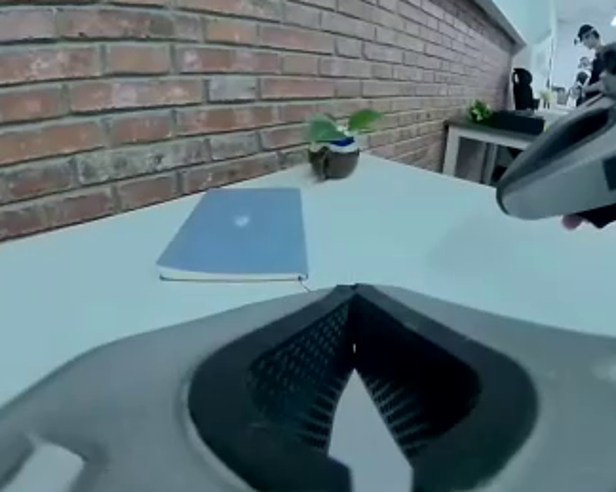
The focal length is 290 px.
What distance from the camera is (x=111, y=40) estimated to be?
34.8 centimetres

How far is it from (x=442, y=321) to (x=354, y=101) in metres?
0.82

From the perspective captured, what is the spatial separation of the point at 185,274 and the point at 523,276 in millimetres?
357

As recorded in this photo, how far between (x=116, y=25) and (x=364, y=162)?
0.55 m

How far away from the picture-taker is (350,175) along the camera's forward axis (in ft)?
1.80

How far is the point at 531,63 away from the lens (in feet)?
6.01

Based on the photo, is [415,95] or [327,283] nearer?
[327,283]

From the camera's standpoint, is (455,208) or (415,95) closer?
(455,208)

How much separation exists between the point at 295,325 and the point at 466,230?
35.5 cm

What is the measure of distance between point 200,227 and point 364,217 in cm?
21.9

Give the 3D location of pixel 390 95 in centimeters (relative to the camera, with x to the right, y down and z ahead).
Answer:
(28.4, -51.3, 87.4)

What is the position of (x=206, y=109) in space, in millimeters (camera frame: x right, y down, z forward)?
(-207, -252, 511)

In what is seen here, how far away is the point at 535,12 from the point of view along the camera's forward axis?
1666mm

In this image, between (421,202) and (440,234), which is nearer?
(440,234)

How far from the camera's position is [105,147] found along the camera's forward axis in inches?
16.95

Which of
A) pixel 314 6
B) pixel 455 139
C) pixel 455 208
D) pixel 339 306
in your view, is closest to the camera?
pixel 339 306

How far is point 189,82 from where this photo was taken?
46.4cm

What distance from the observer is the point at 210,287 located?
0.951 feet

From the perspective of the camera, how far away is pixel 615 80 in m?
0.10

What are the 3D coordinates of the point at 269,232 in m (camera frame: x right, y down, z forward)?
(-0.048, -0.016, 0.367)

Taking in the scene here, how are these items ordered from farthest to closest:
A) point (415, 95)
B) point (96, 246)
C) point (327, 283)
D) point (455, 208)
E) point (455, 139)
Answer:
point (455, 139) > point (415, 95) > point (455, 208) > point (96, 246) > point (327, 283)

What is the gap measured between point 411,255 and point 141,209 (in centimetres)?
38.2

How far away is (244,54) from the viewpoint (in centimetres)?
49.8
